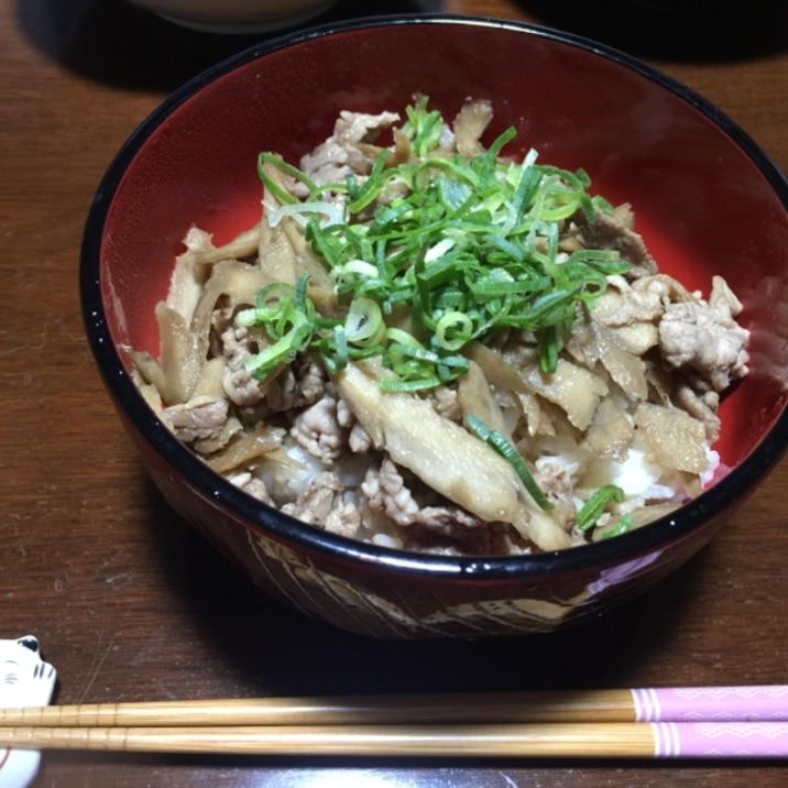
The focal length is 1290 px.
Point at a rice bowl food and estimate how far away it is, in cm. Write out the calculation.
Pixel: (445, 347)
Edge pixels: (163, 303), (718, 395)
Size in pixels = sqrt((718 - 163)**2 + (395 - 303)**2) = 563 px
Physical size ~ 12.5 cm
Depth = focal length * physical size / size in pixels = 1290 * 12.5 / 563 = 28.6 cm
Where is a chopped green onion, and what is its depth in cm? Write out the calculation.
Pixel: (436, 254)
Edge pixels: (241, 310), (608, 208)
Size in pixels = sqrt((608 - 241)**2 + (310 - 208)**2) = 381 px
Physical size ~ 8.5 cm
Depth = focal length * physical size / size in pixels = 1290 * 8.5 / 381 = 28.8 cm
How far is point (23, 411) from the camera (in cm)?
32.8
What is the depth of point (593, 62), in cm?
32.4
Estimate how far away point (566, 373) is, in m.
0.282
